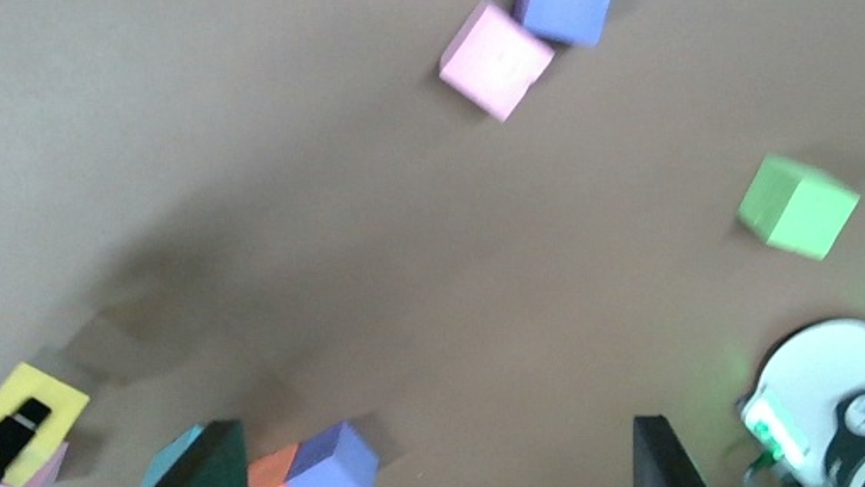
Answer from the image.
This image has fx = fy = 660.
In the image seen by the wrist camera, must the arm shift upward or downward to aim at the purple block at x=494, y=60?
up

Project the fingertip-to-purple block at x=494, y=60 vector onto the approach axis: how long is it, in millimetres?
336

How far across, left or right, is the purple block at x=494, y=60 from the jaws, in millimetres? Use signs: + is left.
-20

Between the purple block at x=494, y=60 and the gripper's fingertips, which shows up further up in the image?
the purple block at x=494, y=60

